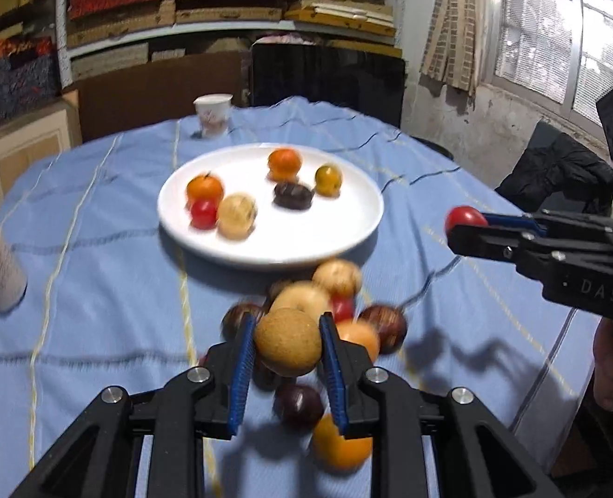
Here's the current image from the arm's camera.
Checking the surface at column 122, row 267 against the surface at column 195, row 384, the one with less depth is the surface at column 195, row 384.
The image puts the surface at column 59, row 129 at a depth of 844 mm.
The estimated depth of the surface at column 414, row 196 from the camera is 399 mm.
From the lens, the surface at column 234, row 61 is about 1150 mm away.
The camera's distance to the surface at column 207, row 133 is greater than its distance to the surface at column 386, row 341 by 315 mm.
